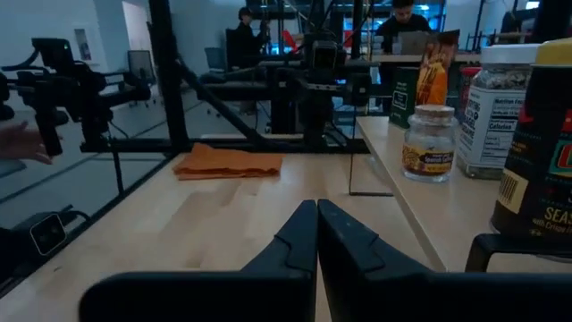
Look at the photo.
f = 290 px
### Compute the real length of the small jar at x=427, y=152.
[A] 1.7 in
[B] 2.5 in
B

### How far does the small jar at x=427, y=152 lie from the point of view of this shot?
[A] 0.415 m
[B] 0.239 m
B

